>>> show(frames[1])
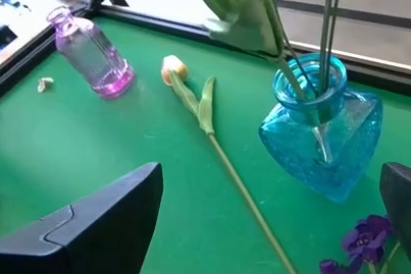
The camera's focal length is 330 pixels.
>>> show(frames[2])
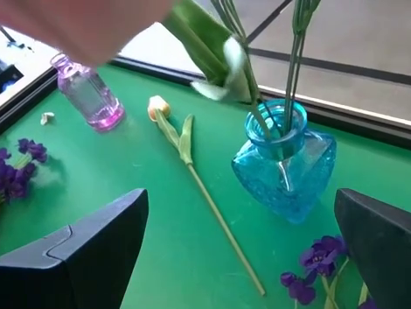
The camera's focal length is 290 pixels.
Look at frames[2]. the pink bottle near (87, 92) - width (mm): 60
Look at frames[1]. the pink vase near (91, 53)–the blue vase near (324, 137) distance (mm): 349
